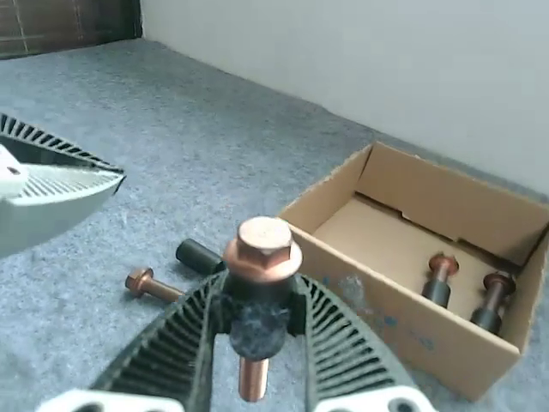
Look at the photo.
From the lens, pixel (365, 196) is about 36.6 cm away.
Looking through the camera, pixel (222, 396) is about 20.5 cm away.
From the camera, pixel (60, 18) is more distant than pixel (477, 338) by 40.0 cm.
The segment joining pixel (60, 18) and pixel (135, 219) has a length of 47.0 cm.
From the camera's viewpoint, the closer of pixel (135, 219) and pixel (292, 69) is pixel (135, 219).
Pixel (529, 328) lies at roughly 20.2 cm from the camera.
